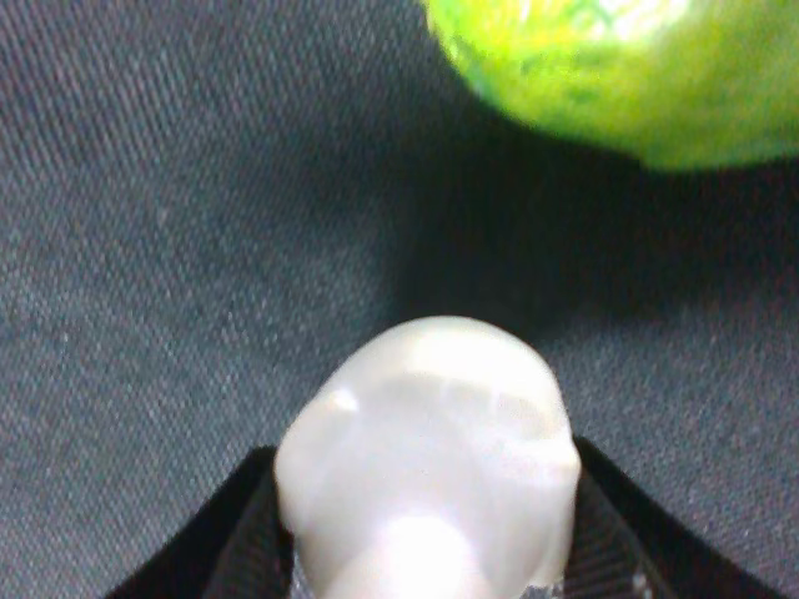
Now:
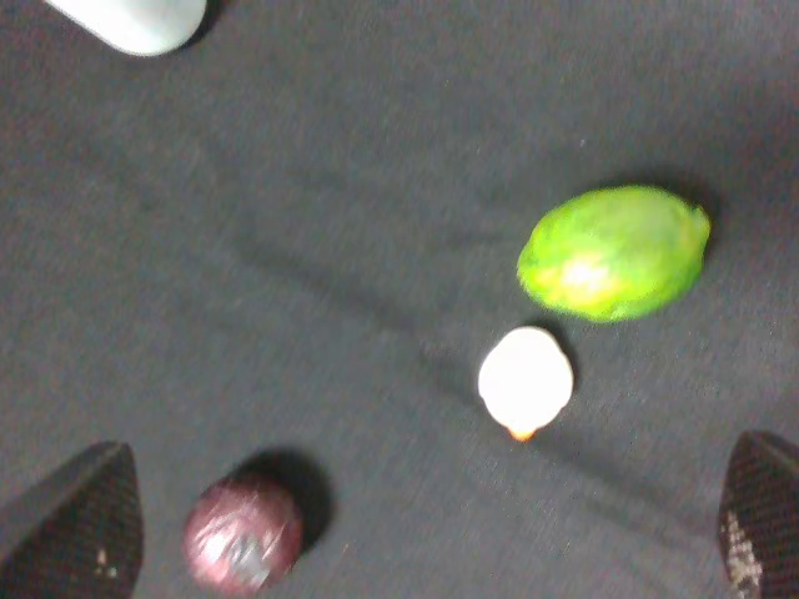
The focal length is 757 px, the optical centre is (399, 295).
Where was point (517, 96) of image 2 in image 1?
out of view
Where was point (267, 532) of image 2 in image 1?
out of view
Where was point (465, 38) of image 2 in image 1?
out of view
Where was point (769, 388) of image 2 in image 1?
out of view
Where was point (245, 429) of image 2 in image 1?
out of view
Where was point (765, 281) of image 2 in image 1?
out of view
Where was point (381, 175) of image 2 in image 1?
out of view
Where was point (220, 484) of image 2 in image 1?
out of view
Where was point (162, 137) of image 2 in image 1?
out of view
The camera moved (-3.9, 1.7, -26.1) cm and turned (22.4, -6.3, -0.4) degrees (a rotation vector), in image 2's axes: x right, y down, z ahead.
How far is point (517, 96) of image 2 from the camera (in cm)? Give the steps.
In image 1: out of view, so can't triangulate
Estimated depth ≈ 40.7 cm
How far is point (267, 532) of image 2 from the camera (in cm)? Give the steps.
In image 1: out of view, so can't triangulate
Estimated depth ≈ 37.6 cm
